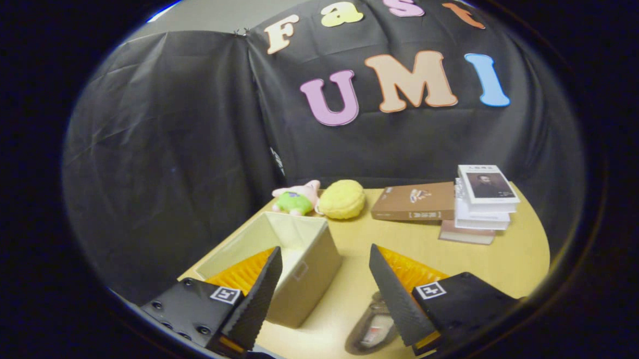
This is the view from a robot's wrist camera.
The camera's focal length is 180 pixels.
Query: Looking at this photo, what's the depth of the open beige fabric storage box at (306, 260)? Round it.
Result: 29 centimetres.
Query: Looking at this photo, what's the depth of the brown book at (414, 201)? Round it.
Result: 49 centimetres.
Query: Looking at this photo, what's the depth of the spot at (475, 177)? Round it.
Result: 42 centimetres.
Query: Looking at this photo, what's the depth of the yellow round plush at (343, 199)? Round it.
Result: 57 centimetres.
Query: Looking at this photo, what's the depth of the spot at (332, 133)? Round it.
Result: 92 centimetres.
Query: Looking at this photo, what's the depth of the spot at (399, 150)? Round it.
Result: 78 centimetres.
